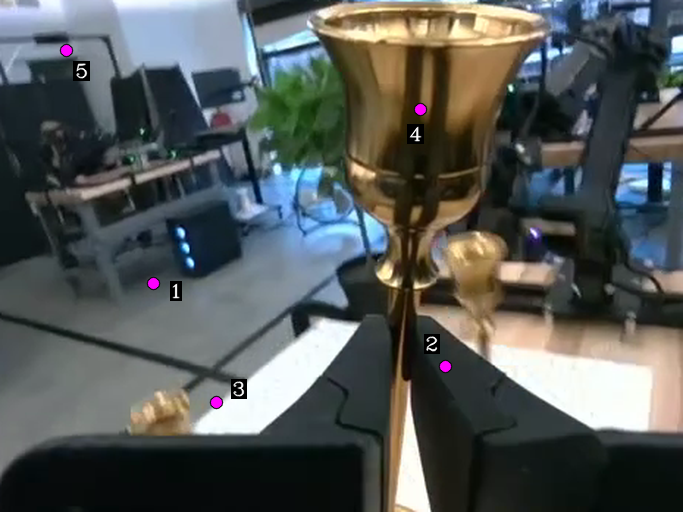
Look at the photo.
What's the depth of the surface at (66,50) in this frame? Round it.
457 centimeters
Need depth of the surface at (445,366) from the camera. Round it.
8 centimeters
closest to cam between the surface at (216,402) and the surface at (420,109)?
The surface at (420,109)
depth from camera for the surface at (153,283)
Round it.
394 centimeters
